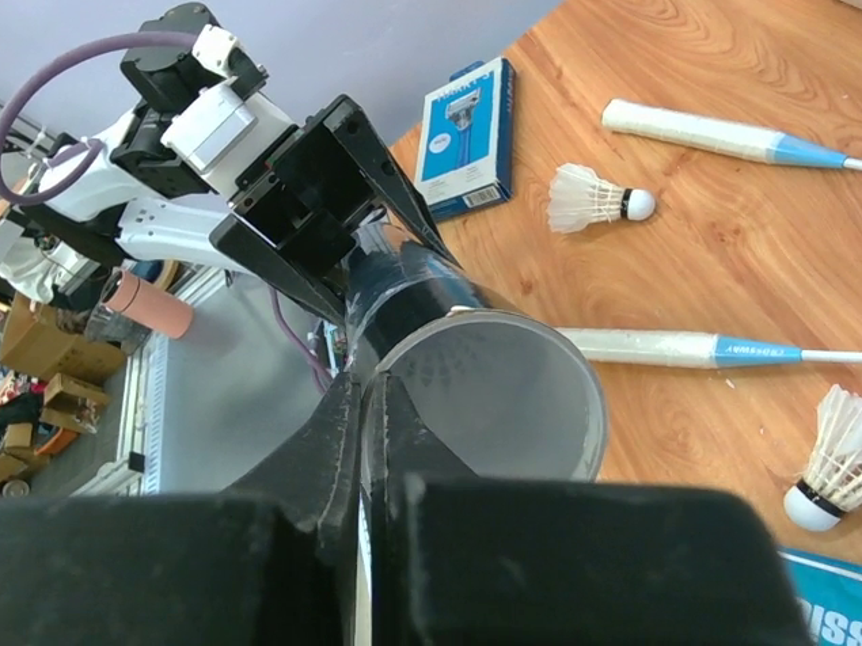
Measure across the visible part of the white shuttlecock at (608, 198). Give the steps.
Physical span ≈ 8.4 cm
Endpoints: (550, 198), (653, 198)
Apparent span = 653 - 550 = 103 px
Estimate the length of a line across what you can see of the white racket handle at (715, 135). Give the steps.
Physical span ≈ 15.7 cm
Endpoints: (603, 113), (776, 147)
Apparent span = √((776 - 603)² + (147 - 113)²) = 176 px
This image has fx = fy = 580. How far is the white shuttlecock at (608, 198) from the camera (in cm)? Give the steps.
Depth = focal length × physical span / apparent span = 580 × 8.4 / 103 = 47.3 cm
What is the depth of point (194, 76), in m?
0.348
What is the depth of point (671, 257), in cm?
47.8
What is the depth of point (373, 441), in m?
0.098
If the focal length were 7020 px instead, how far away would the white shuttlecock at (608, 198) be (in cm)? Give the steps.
Depth = focal length × physical span / apparent span = 7020 × 8.4 / 103 = 572.5 cm
